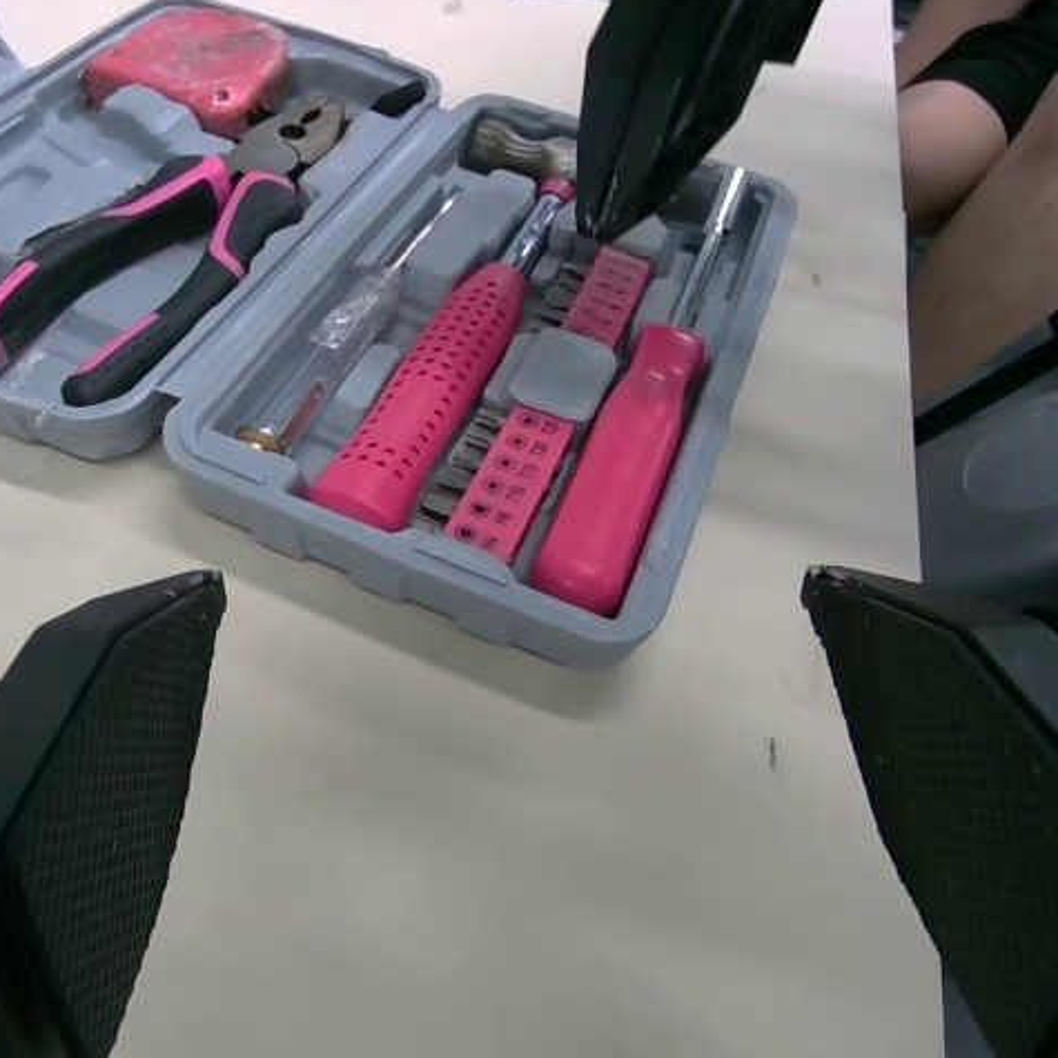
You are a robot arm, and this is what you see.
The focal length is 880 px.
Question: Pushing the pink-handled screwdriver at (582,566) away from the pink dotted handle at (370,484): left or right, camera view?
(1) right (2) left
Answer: (1) right

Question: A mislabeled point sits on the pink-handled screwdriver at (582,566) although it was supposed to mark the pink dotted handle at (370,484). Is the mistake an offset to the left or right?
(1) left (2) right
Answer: (2) right

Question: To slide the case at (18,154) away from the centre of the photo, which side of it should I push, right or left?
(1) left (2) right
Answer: (2) right

